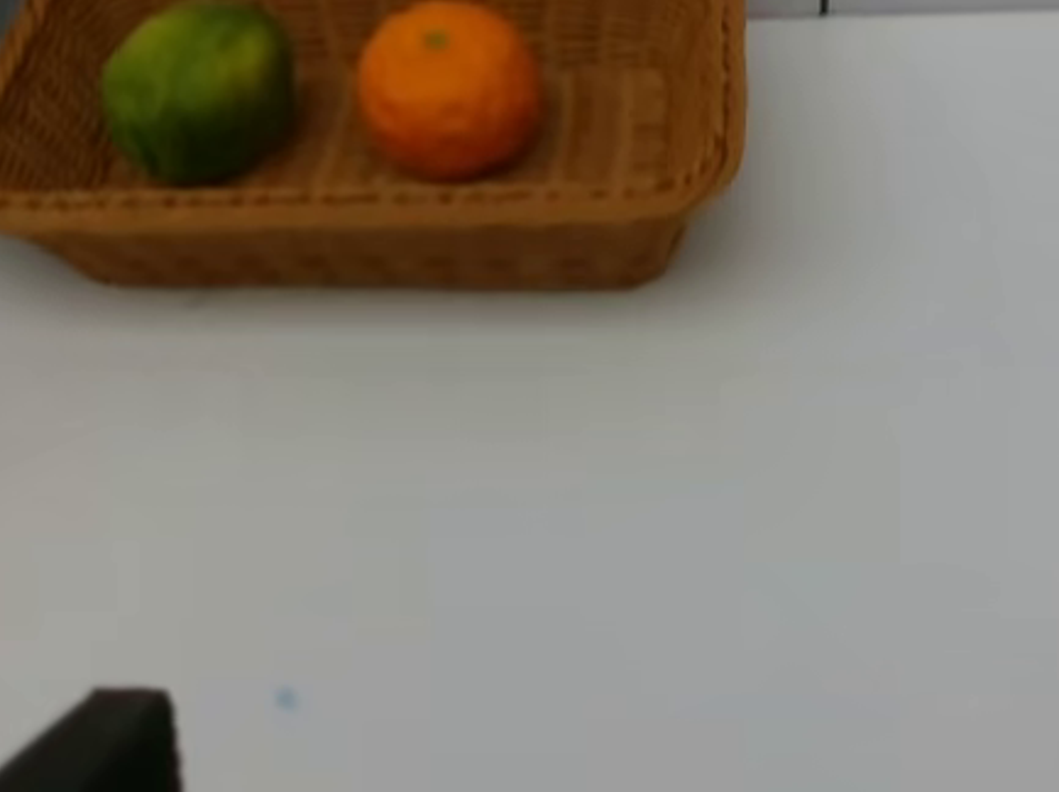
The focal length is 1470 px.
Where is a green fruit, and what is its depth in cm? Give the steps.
Location: (196, 89)
Opposite edges: (102, 99), (295, 84)
Apparent size = √((295 - 102)² + (99 - 84)²) = 194 px
True size ≈ 7.5 cm
Distance = focal length × true size / apparent size = 1470 × 7.5 / 194 = 56.8 cm
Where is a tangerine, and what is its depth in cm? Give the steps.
Location: (448, 84)
Opposite edges: (355, 90), (544, 90)
Apparent size = 544 - 355 = 189 px
True size ≈ 7.4 cm
Distance = focal length × true size / apparent size = 1470 × 7.4 / 189 = 57.6 cm
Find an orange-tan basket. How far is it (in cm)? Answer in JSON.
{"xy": [1, 174], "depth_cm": 56.1}
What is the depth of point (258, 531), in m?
0.49
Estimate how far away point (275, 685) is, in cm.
44.7
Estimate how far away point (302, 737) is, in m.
0.43
